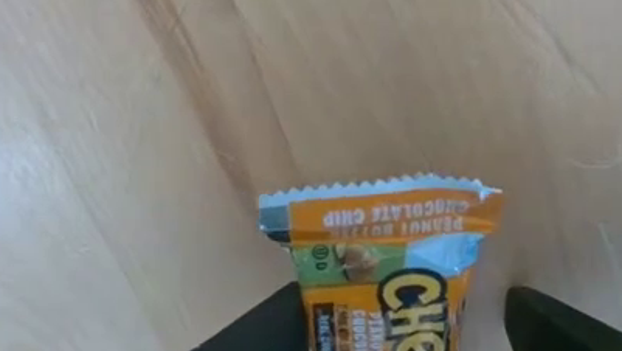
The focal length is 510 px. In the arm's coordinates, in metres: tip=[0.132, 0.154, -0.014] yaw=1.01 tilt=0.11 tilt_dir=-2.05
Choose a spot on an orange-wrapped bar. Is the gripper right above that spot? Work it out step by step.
Orange-wrapped bar: pixel (387, 258)
Spot straight below the gripper: (419, 312)
Error right in the image ~ -0.006 m
Error up in the image ~ 0.021 m
Image right, in the arm's axes = (cos(yaw), sin(yaw)) = (cos(1.01), sin(1.01)) = (0.532, 0.847)
Image up, in the arm's axes = (-sin(yaw), cos(yaw)) = (-0.847, 0.532)
Move = error right * image right + error up * image up = -0.006 * (0.532, 0.847) + 0.021 * (-0.847, 0.532) = (-0.021, 0.006) m
Target = tip + move = (0.132, 0.154) + (-0.021, 0.006) = (0.111, 0.160) m
Length of the move = sqrt((-0.021)**2 + 0.006**2) = 0.022 m
Lined up (within 0.02 m)? 0.022 >= 0.02, so no
